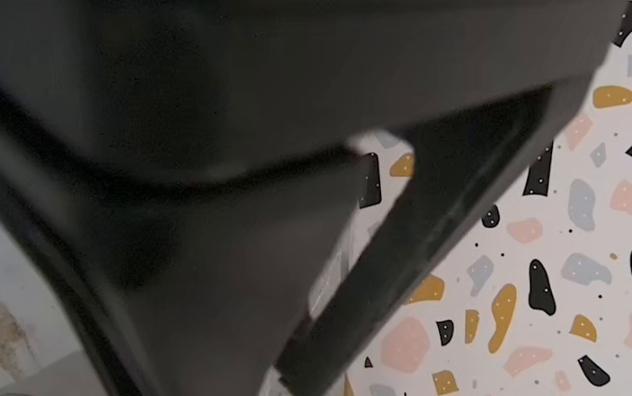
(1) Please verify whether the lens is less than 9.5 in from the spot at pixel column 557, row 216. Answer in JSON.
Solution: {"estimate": false}
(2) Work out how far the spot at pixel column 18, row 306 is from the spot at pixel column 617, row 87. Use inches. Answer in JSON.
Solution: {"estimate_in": 19.0}
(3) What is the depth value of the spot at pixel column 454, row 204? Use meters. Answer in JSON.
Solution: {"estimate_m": 0.079}
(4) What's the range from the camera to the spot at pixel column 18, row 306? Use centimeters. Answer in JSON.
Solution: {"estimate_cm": 33.6}
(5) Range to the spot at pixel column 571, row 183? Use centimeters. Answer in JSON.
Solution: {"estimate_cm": 48.3}
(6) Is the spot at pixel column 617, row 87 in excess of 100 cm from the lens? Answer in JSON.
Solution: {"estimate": false}
